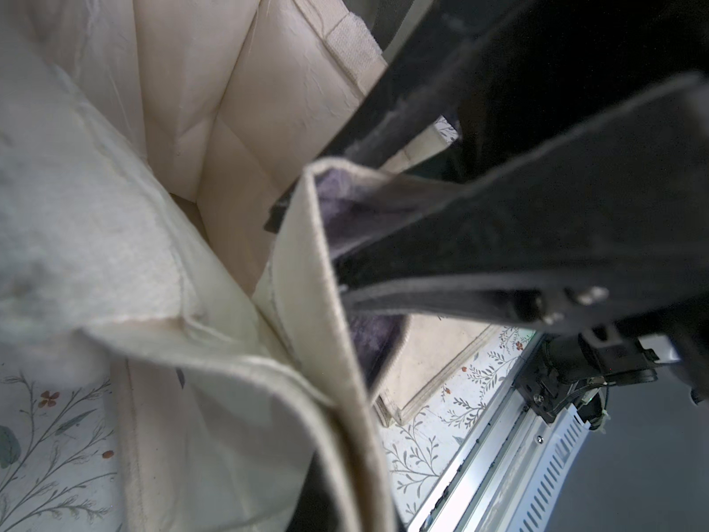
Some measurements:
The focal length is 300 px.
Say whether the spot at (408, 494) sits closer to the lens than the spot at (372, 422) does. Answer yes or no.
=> no
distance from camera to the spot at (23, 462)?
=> about 9.0 inches
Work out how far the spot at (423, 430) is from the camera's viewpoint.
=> about 14.5 inches
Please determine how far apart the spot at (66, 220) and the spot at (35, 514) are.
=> about 12.2 inches
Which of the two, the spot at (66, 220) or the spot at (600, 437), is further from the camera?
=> the spot at (600, 437)
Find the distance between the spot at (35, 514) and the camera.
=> about 8.7 inches
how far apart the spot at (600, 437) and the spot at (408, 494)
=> about 13.5 inches
